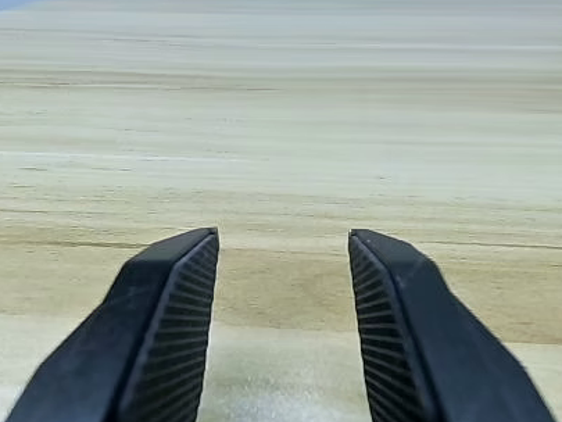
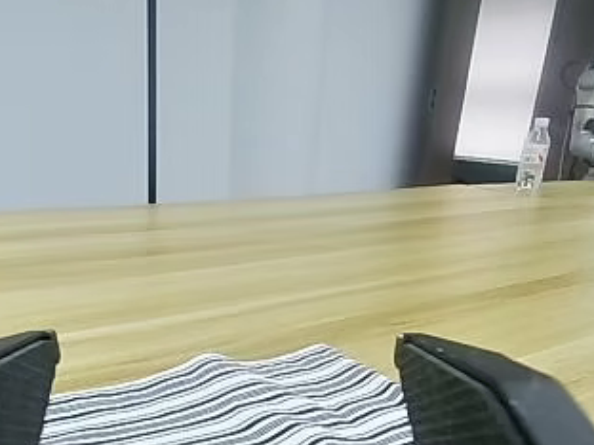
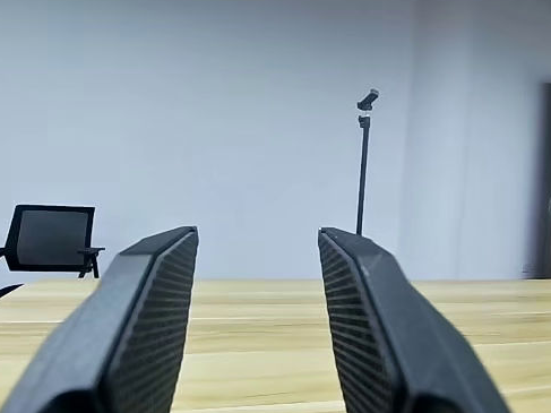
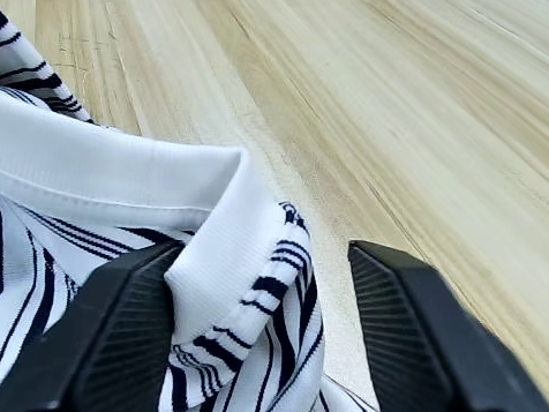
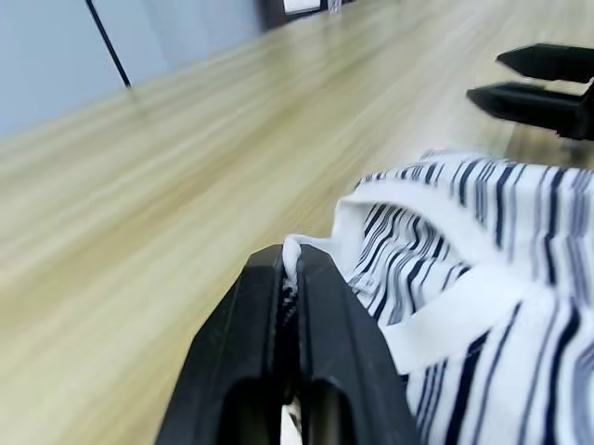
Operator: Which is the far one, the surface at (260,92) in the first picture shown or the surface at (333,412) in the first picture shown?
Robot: the surface at (260,92) in the first picture shown
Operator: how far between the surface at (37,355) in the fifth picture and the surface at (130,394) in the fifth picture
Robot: ~0.082 m
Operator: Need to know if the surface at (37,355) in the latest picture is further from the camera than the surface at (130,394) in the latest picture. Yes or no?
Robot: yes
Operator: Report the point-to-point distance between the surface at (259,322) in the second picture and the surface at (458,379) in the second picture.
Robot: ~0.434 m
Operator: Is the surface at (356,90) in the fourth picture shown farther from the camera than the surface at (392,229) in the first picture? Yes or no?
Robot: yes
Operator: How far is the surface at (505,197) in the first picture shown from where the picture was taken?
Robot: ~0.157 m
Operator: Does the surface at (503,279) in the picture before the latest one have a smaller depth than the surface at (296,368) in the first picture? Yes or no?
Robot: no
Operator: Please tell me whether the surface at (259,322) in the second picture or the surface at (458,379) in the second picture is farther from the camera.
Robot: the surface at (259,322) in the second picture
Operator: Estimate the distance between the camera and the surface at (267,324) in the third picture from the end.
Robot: ~0.620 m
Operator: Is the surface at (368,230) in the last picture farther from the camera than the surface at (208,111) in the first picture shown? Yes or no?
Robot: no
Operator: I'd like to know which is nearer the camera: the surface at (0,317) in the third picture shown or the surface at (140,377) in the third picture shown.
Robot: the surface at (140,377) in the third picture shown
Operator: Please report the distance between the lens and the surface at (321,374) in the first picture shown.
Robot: ~0.099 m
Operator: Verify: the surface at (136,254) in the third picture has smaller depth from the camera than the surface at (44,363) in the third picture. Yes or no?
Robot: no
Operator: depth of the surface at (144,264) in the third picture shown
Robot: ~0.071 m
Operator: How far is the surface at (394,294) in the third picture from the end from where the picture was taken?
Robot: ~0.064 m
